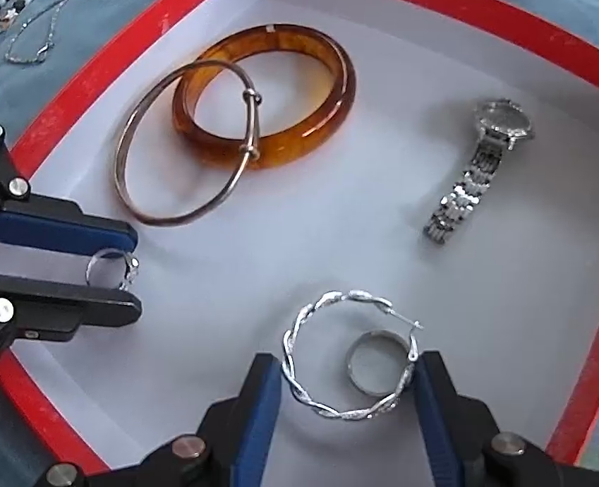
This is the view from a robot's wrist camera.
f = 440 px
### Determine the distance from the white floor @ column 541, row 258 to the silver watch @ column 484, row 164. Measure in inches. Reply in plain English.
The Euclidean distance from the white floor @ column 541, row 258 to the silver watch @ column 484, row 164 measures 1.5 inches.

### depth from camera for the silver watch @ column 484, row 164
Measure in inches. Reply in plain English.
From where the picture was taken, the silver watch @ column 484, row 164 is about 5.6 inches away.

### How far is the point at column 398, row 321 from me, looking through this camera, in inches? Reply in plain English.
From where the picture was taken, the point at column 398, row 321 is about 5.0 inches away.

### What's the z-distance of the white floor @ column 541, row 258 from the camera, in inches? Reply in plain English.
In this image, the depth of the white floor @ column 541, row 258 is roughly 5.0 inches.

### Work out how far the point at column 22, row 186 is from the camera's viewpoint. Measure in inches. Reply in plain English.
The distance between the lens and the point at column 22, row 186 is 4.9 inches.

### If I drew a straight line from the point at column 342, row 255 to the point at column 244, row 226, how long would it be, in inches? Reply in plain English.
Going straight from the point at column 342, row 255 to the point at column 244, row 226 covers 1.4 inches.

